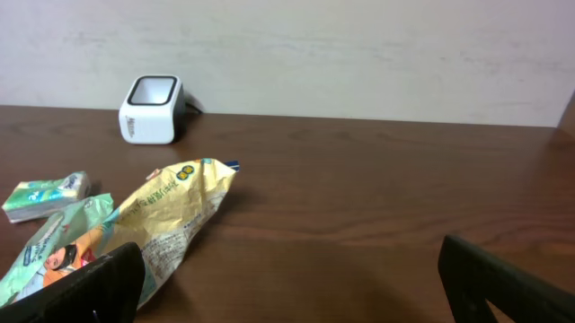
Input: Lateral shift needed to align the end effector with the teal packet at pixel (68, 223)?
Output: left: 20.5 centimeters
Input: Along the approach direction, how far is the teal packet at pixel (68, 223) past the fingertips?
Output: 15.0 centimeters
